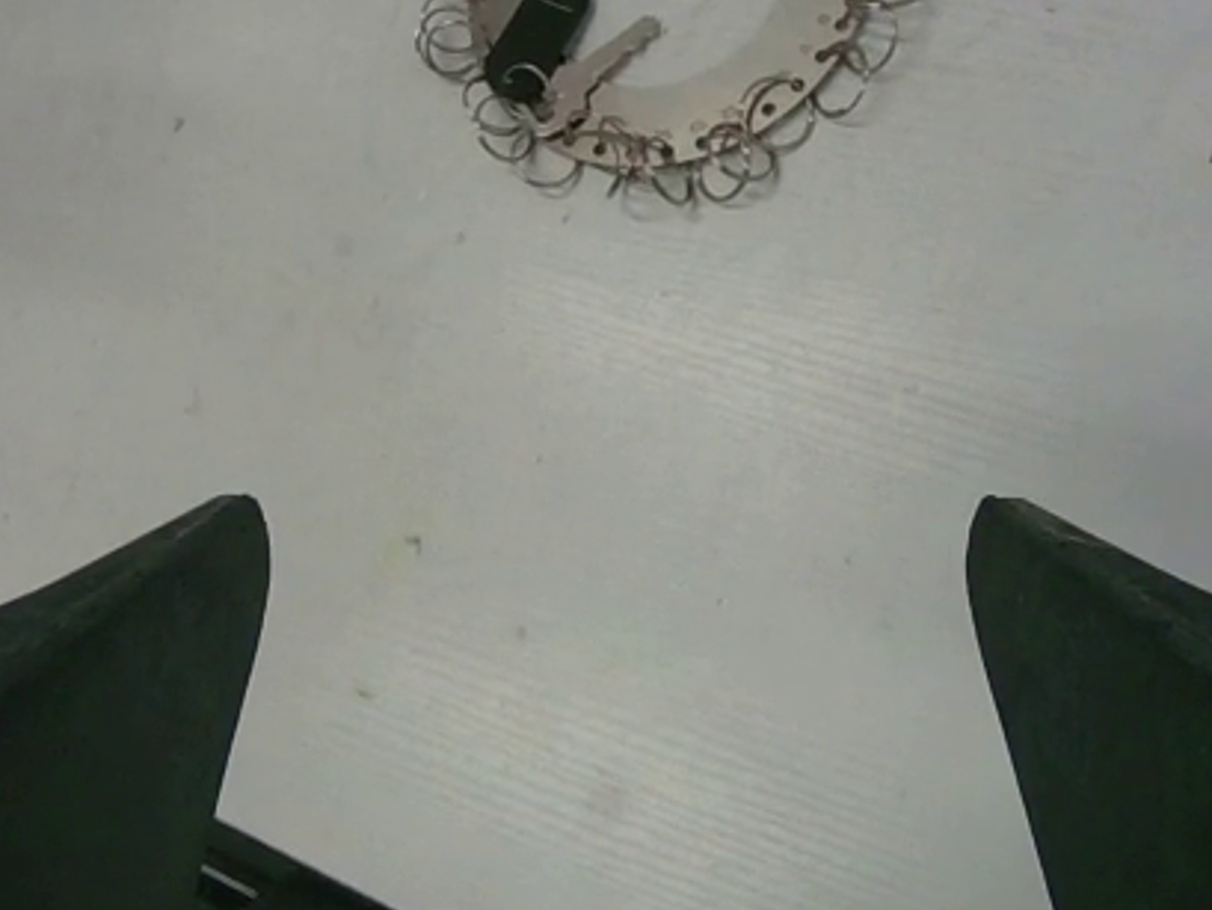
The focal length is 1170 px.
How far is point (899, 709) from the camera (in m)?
0.321
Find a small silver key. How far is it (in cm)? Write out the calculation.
Location: (567, 96)
Edges: (541, 127), (638, 19)
Span in pixels = sqrt((638 - 541)^2 + (127 - 19)^2) = 145 px
Real span ≈ 4.7 cm
Depth = focal length * real span / span in pixels = 1170 * 4.7 / 145 = 37.9 cm
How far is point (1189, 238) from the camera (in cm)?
31.8
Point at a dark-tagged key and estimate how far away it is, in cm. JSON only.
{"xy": [540, 37], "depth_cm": 38.5}
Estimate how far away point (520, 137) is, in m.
0.390
